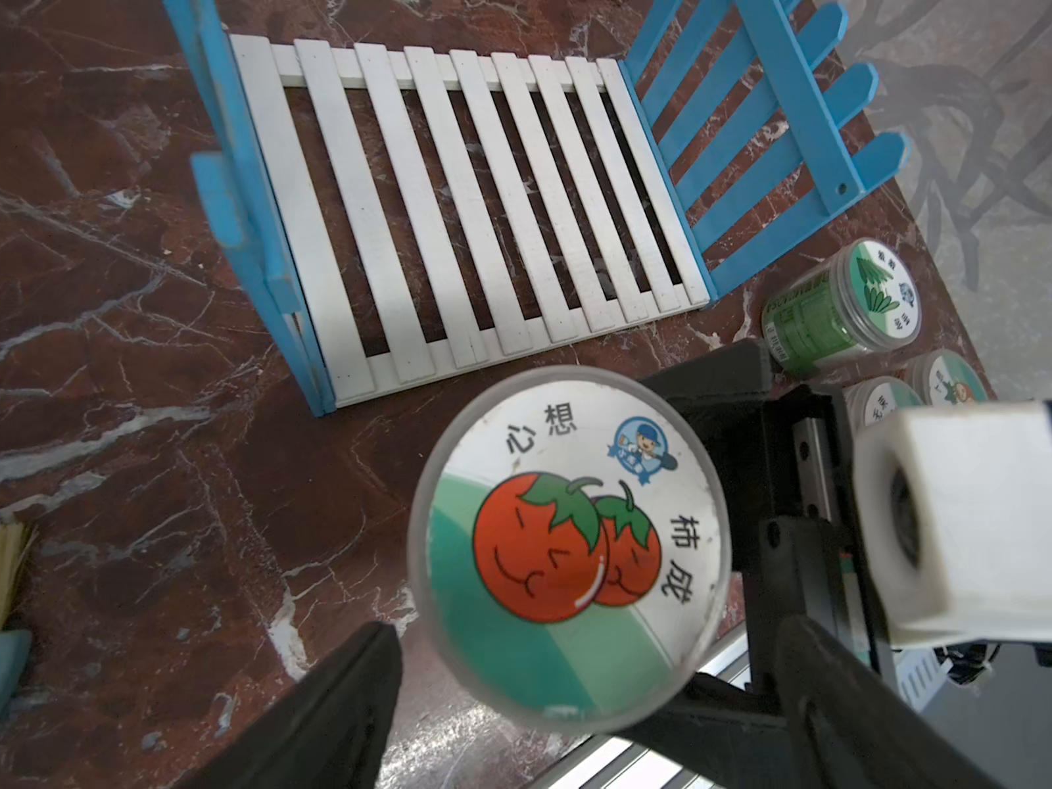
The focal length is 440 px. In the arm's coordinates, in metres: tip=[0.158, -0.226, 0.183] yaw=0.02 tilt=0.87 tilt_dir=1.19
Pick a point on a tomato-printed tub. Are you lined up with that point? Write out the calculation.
Tomato-printed tub: pixel (570, 527)
Where the gripper would land, going straight down: (571, 635)
Gap right in the image: about -0.001 m
Gap up in the image: about 0.022 m
Image right, in the arm's axes = (cos(yaw), sin(yaw)) = (cos(0.02), sin(0.02)) = (1.000, 0.020)
Image up, in the arm's axes = (-sin(yaw), cos(yaw)) = (-0.020, 1.000)
Move = gap right * image right + gap up * image up = -0.001 * (1.000, 0.020) + 0.022 * (-0.020, 1.000) = (-0.001, 0.022) m
Goal = tip + move = (0.158, -0.226) + (-0.001, 0.022) = (0.157, -0.204) m
Length of the move = sqrt((-0.001)^2 + 0.022^2) = 0.022 m
Lined up (within 0.02 m)? 0.022 >= 0.02, so no
